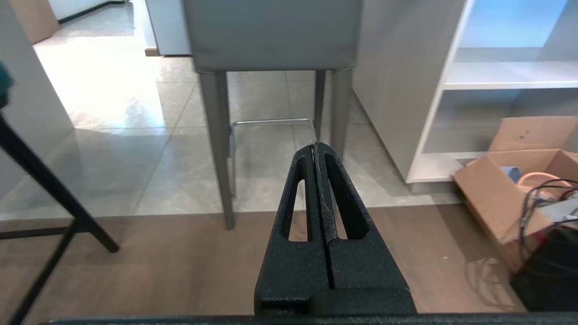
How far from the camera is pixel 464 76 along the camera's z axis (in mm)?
866

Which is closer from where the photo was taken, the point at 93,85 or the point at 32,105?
the point at 32,105

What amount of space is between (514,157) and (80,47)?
3304 mm

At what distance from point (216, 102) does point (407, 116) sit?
2.185ft

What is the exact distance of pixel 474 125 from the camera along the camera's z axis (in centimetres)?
133.0

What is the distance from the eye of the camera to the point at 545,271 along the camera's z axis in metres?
0.745

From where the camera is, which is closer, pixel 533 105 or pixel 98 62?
pixel 533 105

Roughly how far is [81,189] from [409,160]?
1268mm

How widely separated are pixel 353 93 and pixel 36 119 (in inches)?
65.55

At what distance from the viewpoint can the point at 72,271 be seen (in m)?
0.875

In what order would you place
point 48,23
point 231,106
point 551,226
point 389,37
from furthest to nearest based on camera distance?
1. point 48,23
2. point 231,106
3. point 389,37
4. point 551,226

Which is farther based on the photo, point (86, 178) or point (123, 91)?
point (123, 91)

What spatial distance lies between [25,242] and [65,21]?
3.446 metres

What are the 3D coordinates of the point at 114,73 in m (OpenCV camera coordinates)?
(-1.299, -0.652, 2.116)

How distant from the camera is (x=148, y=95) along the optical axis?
183.6 centimetres

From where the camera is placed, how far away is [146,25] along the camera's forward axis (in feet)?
7.534

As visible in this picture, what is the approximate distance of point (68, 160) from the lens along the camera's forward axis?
129.9cm

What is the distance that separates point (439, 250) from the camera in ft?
3.128

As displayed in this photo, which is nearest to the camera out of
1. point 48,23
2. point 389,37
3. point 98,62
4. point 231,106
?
point 389,37

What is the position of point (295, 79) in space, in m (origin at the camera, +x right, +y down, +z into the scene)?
(0.031, -0.592, 2.070)

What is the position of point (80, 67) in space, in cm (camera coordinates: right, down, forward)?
(-161.7, -72.9, 220.8)

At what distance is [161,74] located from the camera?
211.1 centimetres

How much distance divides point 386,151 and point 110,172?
1.235 meters
